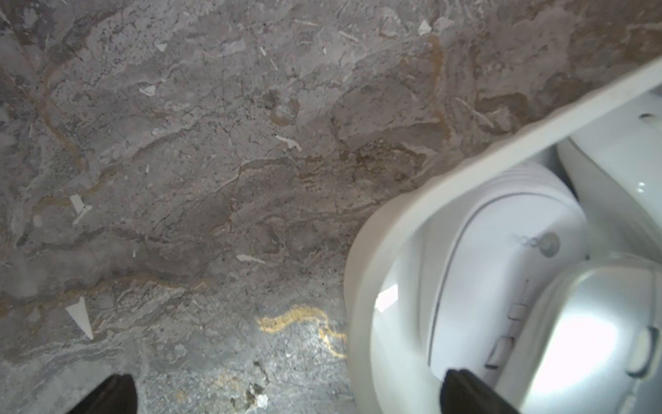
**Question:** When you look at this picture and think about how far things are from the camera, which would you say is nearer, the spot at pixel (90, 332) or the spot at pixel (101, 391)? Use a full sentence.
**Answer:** Between the spot at pixel (90, 332) and the spot at pixel (101, 391), the one that comes first in depth is the spot at pixel (101, 391).

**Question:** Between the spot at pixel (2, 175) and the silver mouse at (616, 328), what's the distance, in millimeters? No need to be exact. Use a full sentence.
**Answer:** A string stretched from the spot at pixel (2, 175) to the silver mouse at (616, 328) would measure 246 millimeters.

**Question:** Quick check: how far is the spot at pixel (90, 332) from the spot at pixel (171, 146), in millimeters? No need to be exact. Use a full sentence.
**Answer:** The segment joining the spot at pixel (90, 332) and the spot at pixel (171, 146) has a length of 89 millimeters.

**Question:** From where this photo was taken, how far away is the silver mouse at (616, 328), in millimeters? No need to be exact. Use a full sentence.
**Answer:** The depth at the silver mouse at (616, 328) is 124 millimeters.

